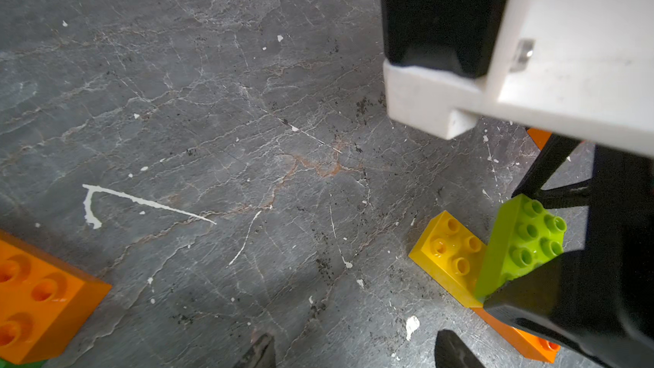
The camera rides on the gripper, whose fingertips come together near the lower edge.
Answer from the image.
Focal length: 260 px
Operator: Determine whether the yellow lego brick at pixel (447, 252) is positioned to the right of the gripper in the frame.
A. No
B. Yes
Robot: B
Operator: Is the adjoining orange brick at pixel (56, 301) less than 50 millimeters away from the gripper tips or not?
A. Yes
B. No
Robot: B
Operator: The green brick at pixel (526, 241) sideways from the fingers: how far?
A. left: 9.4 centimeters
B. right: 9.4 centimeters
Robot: B
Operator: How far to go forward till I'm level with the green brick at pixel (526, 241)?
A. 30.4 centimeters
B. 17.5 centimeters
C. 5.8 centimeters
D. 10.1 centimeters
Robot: C
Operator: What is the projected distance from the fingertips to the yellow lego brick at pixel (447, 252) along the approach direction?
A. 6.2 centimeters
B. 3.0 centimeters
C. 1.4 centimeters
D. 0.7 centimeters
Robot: A
